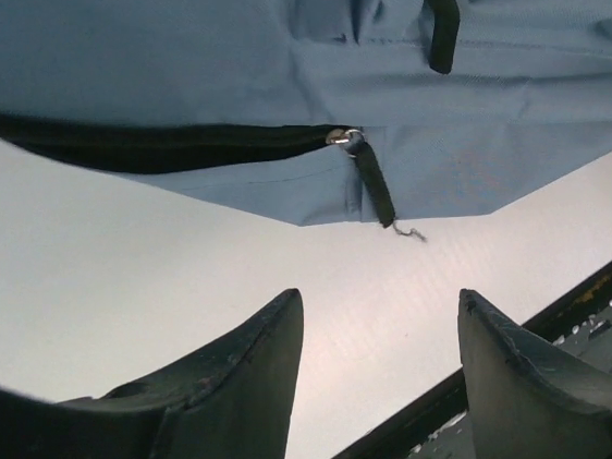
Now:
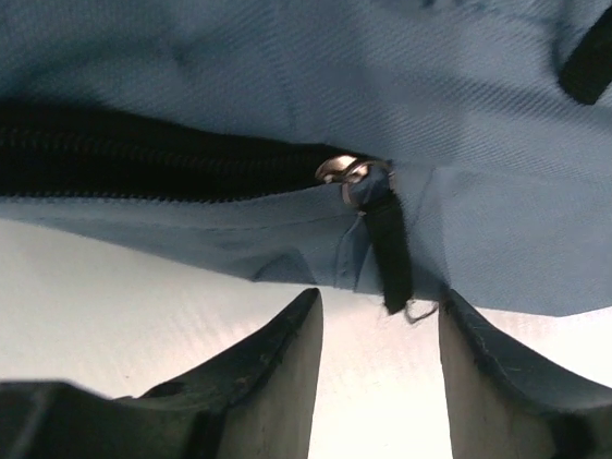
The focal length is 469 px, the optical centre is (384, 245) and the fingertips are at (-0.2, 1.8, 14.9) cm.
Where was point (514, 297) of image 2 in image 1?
[459, 205]
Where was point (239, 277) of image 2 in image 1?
[292, 223]
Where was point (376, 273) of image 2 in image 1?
[371, 205]
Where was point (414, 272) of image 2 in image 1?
[393, 199]
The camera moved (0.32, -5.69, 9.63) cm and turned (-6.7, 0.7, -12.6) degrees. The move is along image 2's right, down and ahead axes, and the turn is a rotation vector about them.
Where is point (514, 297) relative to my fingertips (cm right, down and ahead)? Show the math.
Same point in image 1: (459, 205)
Lens distortion: small
With the camera's turn undone = (459, 205) rotated by (6.7, -0.7, 12.6) degrees = (467, 167)
Shift in y = 167 - 297 = -130 px
Pixels from centre = 167 - 245 = -78 px
Depth = (focal length * move down - pixels from centre * move ahead) / shift = (469 * (-5.69) - (-78) * 9.63) / (-130) = (-2668.61 - (-751.14)) / (-130) = -1917.47 / (-130) = 14.7 cm
Right of the camera = (x - centre x) * depth / focal length = (514 - 384) * 14.7 / 469 = 4.1 cm
Down from the camera = (y - centre y) * depth / focal length = (297 - 245) * 14.7 / 469 = 1.6 cm
From the fingertips = (right, down, depth) - fingertips = (4.1, 1.6, 14.7) - (-0.2, 1.8, 14.9) = (4.3, -0.2, -0.2) cm
Between the fingers? maybe
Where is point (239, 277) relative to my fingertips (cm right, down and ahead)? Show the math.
Same point in image 1: (292, 223)
Lens distortion: small
With the camera's turn undone = (292, 223) rotated by (6.7, -0.7, 12.6) degrees = (298, 147)
Shift in y = 147 - 277 = -130 px
Pixels from centre = 147 - 245 = -98 px
Depth = (focal length * move down - pixels from centre * move ahead) / shift = (469 * (-5.69) - (-98) * 9.63) / (-130) = (-2668.61 - (-943.74)) / (-130) = -1724.87 / (-130) = 13.3 cm
Right of the camera = (x - centre x) * depth / focal length = (239 - 384) * 13.3 / 469 = -4.1 cm
Down from the camera = (y - centre y) * depth / focal length = (277 - 245) * 13.3 / 469 = 0.9 cm
From the fingertips = (right, down, depth) - fingertips = (-4.1, 0.9, 13.3) - (-0.2, 1.8, 14.9) = (-3.9, -0.9, -1.6) cm
Between the fingers? no
